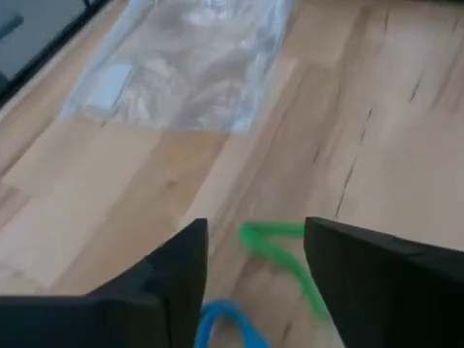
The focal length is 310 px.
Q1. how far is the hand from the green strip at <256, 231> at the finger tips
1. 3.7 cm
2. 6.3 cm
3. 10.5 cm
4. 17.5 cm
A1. 2. 6.3 cm

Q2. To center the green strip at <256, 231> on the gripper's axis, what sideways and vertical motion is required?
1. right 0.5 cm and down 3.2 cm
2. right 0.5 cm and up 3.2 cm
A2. 1. right 0.5 cm and down 3.2 cm

